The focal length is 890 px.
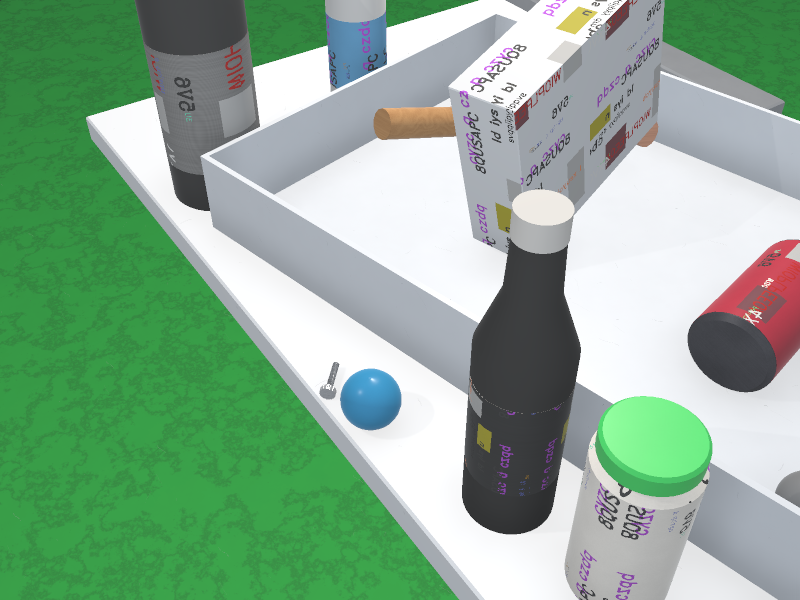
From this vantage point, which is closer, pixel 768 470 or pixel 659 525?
pixel 659 525

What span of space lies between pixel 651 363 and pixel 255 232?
340 millimetres

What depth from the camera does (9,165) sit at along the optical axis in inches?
99.99

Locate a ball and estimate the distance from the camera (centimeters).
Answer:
[370,399], 59.6 centimeters

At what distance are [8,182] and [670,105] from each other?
2106mm

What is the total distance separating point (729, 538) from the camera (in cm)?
52.8

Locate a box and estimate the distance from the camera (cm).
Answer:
[556,105], 64.5 cm

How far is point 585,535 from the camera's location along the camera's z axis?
1.591ft

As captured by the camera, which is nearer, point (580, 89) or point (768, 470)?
point (768, 470)

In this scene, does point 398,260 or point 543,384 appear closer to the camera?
point 543,384

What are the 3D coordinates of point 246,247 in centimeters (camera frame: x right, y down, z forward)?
(-13.5, -4.6, 77.8)

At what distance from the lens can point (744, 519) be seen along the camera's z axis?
0.51 metres

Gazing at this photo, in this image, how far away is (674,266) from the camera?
2.471ft

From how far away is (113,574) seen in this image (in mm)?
1555

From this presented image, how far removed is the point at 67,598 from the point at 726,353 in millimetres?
1290

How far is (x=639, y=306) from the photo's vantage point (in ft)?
2.35

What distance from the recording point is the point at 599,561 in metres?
0.48

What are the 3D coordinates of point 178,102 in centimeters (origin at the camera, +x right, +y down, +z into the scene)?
(-18.7, -16.7, 75.0)

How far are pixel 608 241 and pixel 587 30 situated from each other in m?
0.20
